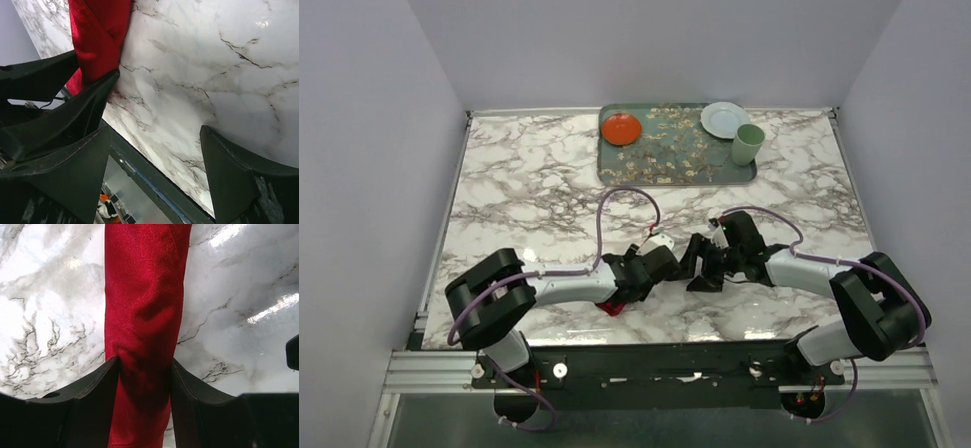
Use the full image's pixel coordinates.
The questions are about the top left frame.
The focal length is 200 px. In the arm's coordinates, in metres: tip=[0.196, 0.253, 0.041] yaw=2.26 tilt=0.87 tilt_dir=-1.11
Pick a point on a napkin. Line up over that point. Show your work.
Napkin: pixel (98, 27)
Spot straight below the gripper: (181, 112)
Offset right in the image ≈ -0.059 m
Offset up in the image ≈ 0.062 m
Image right, in the arm's axes = (cos(yaw), sin(yaw)) = (cos(2.26), sin(2.26)) = (-0.636, 0.772)
Image up, in the arm's axes = (-sin(yaw), cos(yaw)) = (-0.772, -0.636)
Move = offset right * image right + offset up * image up = -0.059 * (-0.636, 0.772) + 0.062 * (-0.772, -0.636) = (-0.010, -0.085) m
New position = tip + move = (0.196, 0.253) + (-0.010, -0.085) = (0.186, 0.168) m
Length of the move = sqrt((-0.010)^2 + (-0.085)^2) = 0.086 m
Already lined up (within 0.02 m)? 0.086 >= 0.02, so no
